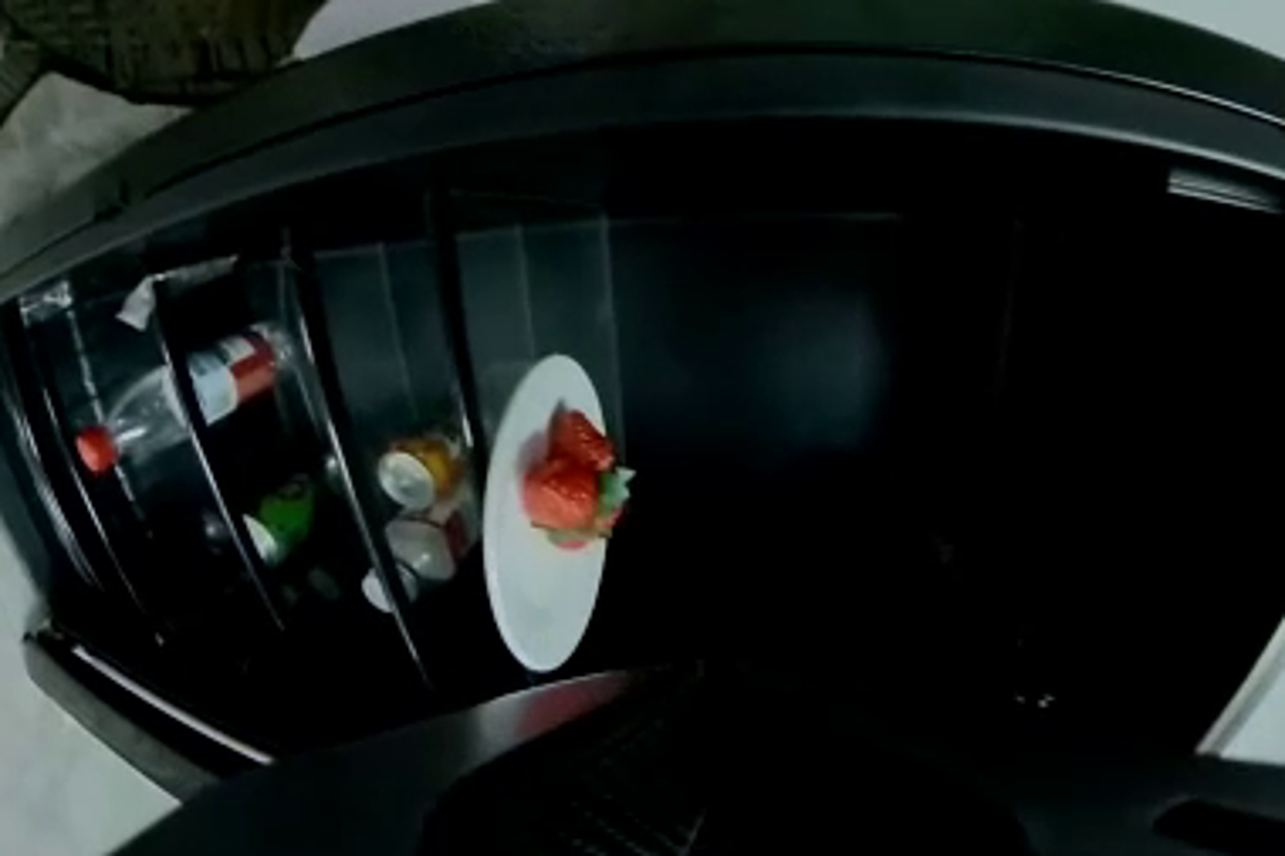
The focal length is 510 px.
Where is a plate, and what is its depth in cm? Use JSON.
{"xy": [532, 590], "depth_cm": 22.1}
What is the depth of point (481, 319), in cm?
40.7
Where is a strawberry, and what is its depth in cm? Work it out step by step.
Position in the image: (573, 482)
Edges: (549, 537), (602, 431)
Size in pixels = sqrt((602 - 549)^2 + (537 - 431)^2) = 119 px
True size ≈ 5.7 cm
Depth = focal length * true size / size in pixels = 510 * 5.7 / 119 = 24.4 cm
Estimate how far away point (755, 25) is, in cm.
9.3
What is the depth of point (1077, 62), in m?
0.09
